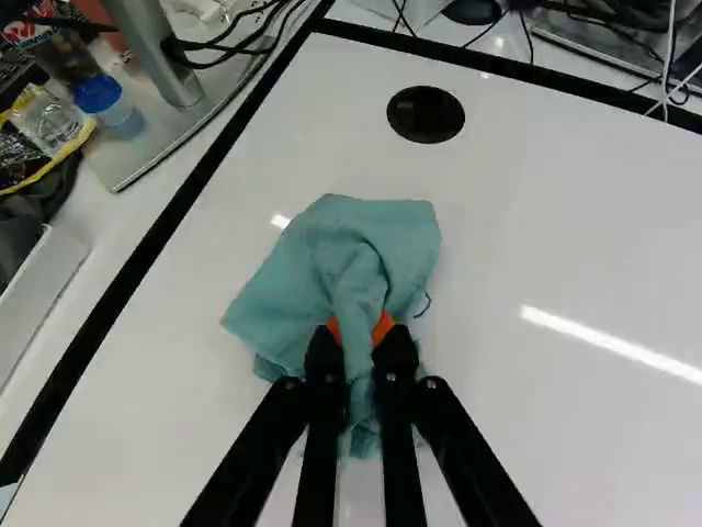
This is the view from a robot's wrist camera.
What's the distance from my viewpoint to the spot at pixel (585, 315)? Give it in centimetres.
22.0
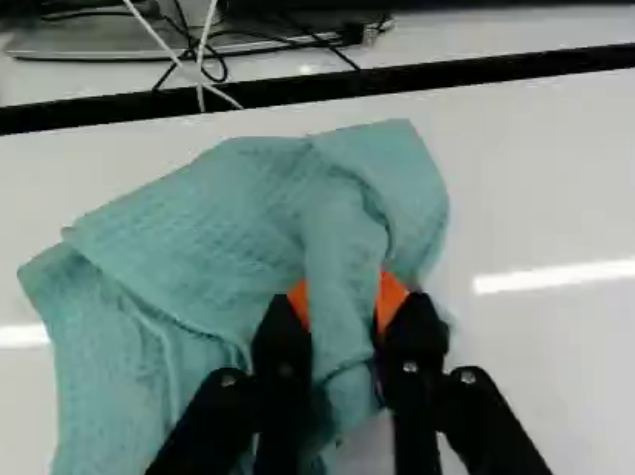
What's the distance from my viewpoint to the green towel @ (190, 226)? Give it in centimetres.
20.5
